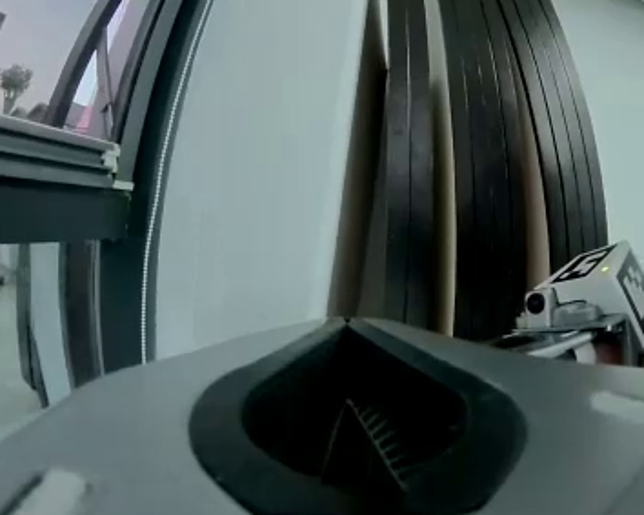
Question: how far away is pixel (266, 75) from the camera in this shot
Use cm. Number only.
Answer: 30.7

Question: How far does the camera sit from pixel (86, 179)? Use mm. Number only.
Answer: 265

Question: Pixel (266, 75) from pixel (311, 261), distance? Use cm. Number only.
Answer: 25.2

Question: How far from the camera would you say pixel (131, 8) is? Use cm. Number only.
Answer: 28.7

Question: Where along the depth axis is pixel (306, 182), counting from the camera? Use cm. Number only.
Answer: 31.8

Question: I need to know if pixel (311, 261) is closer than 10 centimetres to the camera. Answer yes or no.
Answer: No

